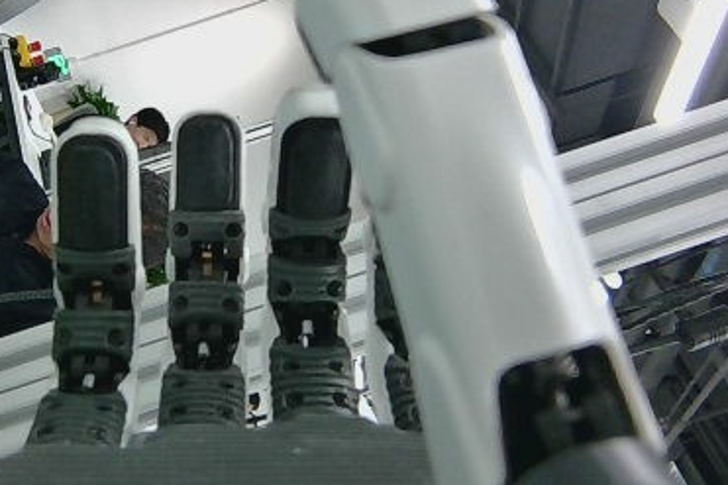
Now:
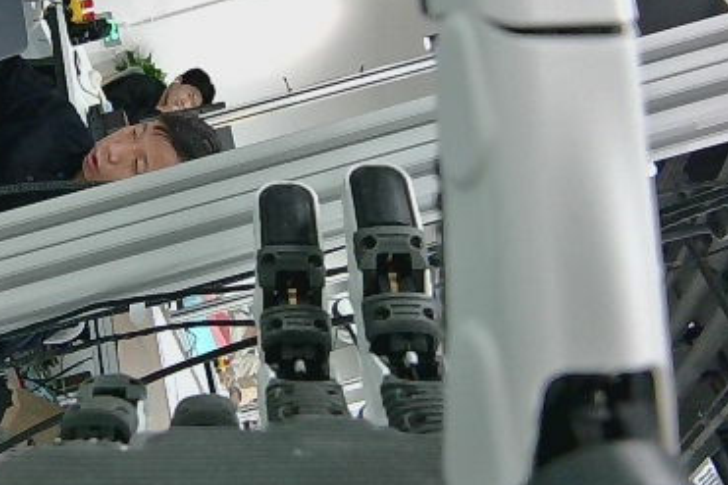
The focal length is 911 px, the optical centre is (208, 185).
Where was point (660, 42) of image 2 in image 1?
[615, 149]
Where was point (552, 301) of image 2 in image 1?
moved
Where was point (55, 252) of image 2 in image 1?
[4, 401]
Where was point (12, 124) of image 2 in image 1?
out of view
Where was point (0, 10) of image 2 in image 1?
out of view
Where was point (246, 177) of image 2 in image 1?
hidden
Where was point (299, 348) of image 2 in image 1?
moved
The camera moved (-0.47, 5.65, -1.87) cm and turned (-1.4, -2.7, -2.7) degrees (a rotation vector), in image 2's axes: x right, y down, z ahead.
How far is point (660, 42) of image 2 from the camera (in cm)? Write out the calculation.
Match in image 1: (615, 149)
Lens distortion: small
Corrected for the turn = (615, 149) rotated by (1.4, 2.7, 2.7) degrees = (670, 146)
Parallax in y = 146 - 42 = 104 px
Pixels from centre = 146 - 185 = -39 px
Depth = (focal length × move down - pixels from centre × move ahead) / parallax = (911 × 5.65 - (-39) × (-1.87)) / 104 = (5147.15 - 72.93) / 104 = 5074.22 / 104 = 48.8 cm
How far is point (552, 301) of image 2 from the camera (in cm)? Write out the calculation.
Match in image 1: it moved, so can't triangulate
Depth ≈ 6.5 cm
